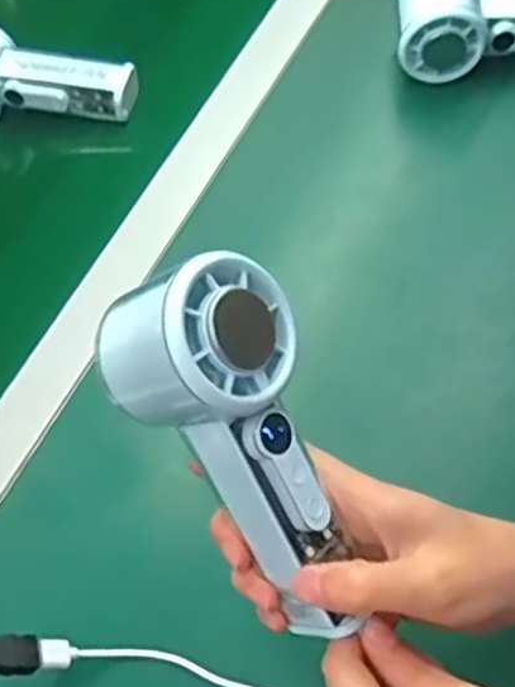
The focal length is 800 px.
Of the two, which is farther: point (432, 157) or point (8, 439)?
point (432, 157)

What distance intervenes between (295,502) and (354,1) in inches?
19.25

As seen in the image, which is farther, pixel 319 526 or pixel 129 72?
pixel 129 72

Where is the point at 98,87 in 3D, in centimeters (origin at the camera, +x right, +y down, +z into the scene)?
(-11.9, -18.9, 60.5)

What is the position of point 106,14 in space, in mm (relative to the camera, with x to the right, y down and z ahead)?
(-197, -428, 1066)

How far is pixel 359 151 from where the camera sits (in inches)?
22.67

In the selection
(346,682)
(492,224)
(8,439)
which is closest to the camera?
(346,682)

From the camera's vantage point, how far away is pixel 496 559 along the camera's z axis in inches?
11.94

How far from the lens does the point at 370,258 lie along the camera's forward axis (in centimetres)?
52.1

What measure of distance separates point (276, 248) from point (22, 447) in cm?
21.0

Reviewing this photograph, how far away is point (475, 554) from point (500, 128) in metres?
0.36

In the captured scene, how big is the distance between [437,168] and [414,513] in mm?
320

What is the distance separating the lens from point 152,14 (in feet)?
3.47

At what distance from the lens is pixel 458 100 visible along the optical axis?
58.7 centimetres

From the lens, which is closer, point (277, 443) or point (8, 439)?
point (277, 443)

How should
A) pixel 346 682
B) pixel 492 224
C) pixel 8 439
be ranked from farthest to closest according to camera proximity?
pixel 492 224 → pixel 8 439 → pixel 346 682

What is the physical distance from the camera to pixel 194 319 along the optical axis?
272 millimetres

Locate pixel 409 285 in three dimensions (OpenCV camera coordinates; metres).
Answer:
(0.094, -0.035, 0.501)

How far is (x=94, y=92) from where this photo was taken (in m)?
0.60

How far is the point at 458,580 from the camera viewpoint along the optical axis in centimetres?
29.3

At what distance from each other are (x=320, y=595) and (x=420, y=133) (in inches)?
15.58

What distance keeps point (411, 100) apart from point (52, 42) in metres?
0.67

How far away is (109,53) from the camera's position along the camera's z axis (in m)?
1.10
